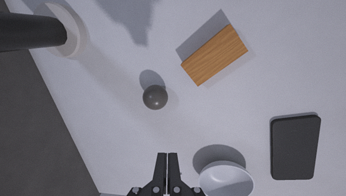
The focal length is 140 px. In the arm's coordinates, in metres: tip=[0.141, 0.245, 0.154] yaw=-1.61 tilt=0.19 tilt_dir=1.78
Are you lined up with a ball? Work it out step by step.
Ball: at (155, 97)
Where the gripper would land: (182, 100)
Error right in the image ≈ -0.043 m
Error up in the image ≈ 0.021 m
Image right, in the arm's axes = (cos(yaw), sin(yaw)) = (cos(-1.61), sin(-1.61)) = (-0.039, -0.999)
Image up, in the arm's axes = (-sin(yaw), cos(yaw)) = (0.999, -0.039)
Move = error right × image right + error up × image up = -0.043 × (-0.039, -0.999) + 0.021 × (0.999, -0.039) = (0.023, 0.042) m
New position = tip + move = (0.141, 0.245) + (0.023, 0.042) = (0.164, 0.287) m
Distance to move = √(0.023² + 0.042²) = 0.048 m
Lined up (within 0.02 m)? 0.048 ≥ 0.02, so no
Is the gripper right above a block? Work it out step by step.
Block: at (214, 55)
Where the gripper would land: (182, 100)
Error right in the image ≈ 0.044 m
Error up in the image ≈ 0.092 m
Image right, in the arm's axes = (cos(yaw), sin(yaw)) = (cos(-1.61), sin(-1.61)) = (-0.039, -0.999)
Image up, in the arm's axes = (-sin(yaw), cos(yaw)) = (0.999, -0.039)
Move = error right × image right + error up × image up = 0.044 × (-0.039, -0.999) + 0.092 × (0.999, -0.039) = (0.090, -0.048) m
New position = tip + move = (0.141, 0.245) + (0.090, -0.048) = (0.231, 0.197) m
Distance to move = √(0.090² + (-0.048)²) = 0.102 m
Lined up (within 0.02 m)? 0.102 ≥ 0.02, so no
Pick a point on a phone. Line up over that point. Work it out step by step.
Phone: at (294, 147)
Where the gripper would land: (182, 100)
Error right in the image ≈ 0.219 m
Error up in the image ≈ -0.070 m
Image right, in the arm's axes = (cos(yaw), sin(yaw)) = (cos(-1.61), sin(-1.61)) = (-0.039, -0.999)
Image up, in the arm's axes = (-sin(yaw), cos(yaw)) = (0.999, -0.039)
Move = error right × image right + error up × image up = 0.219 × (-0.039, -0.999) + (-0.070) × (0.999, -0.039) = (-0.078, -0.216) m
New position = tip + move = (0.141, 0.245) + (-0.078, -0.216) = (0.063, 0.029) m
Distance to move = √((-0.078)² + (-0.216)²) = 0.230 m
Lined up already (within 0.02 m)? 0.230 ≥ 0.02, so no
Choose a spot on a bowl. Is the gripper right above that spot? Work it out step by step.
Bowl: at (225, 179)
Where the gripper would land: (182, 100)
Error right in the image ≈ 0.116 m
Error up in the image ≈ -0.198 m
Image right, in the arm's axes = (cos(yaw), sin(yaw)) = (cos(-1.61), sin(-1.61)) = (-0.039, -0.999)
Image up, in the arm's axes = (-sin(yaw), cos(yaw)) = (0.999, -0.039)
Move = error right × image right + error up × image up = 0.116 × (-0.039, -0.999) + (-0.198) × (0.999, -0.039) = (-0.202, -0.108) m
New position = tip + move = (0.141, 0.245) + (-0.202, -0.108) = (-0.061, 0.137) m
Distance to move = √((-0.202)² + (-0.108)²) = 0.229 m
Lined up (within 0.02 m)? 0.229 ≥ 0.02, so no
